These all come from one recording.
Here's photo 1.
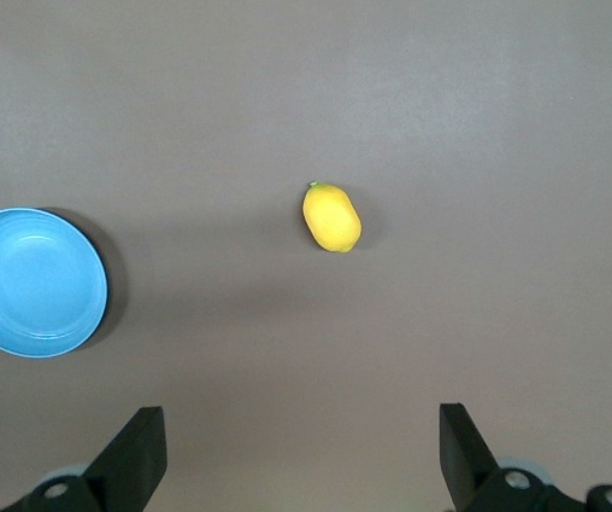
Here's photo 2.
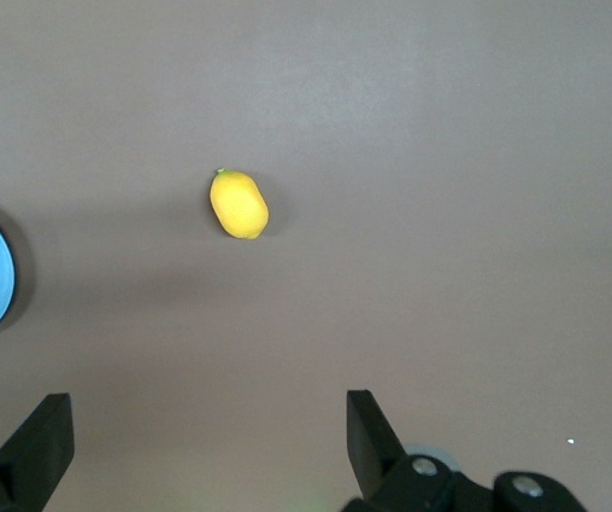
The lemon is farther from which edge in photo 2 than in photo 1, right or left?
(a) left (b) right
(b) right
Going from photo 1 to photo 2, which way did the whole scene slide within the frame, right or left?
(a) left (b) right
(a) left
